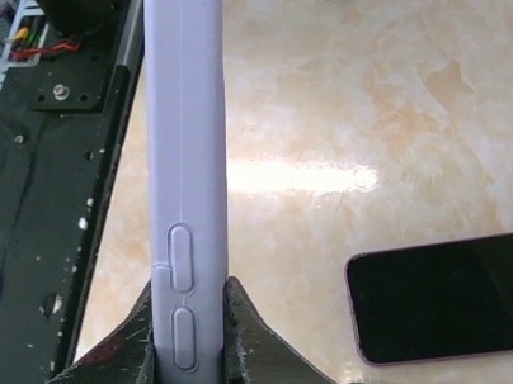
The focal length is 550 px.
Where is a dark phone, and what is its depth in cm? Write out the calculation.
Location: (498, 293)
Edges: (475, 239), (489, 352)
Apparent size = sqrt((489 - 475)^2 + (352 - 239)^2) = 114 px
Physical size ≈ 6.9 cm
Depth = focal length * physical size / apparent size = 550 * 6.9 / 114 = 33.3 cm
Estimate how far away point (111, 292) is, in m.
0.40
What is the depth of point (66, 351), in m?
0.39
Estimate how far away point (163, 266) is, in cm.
8.9
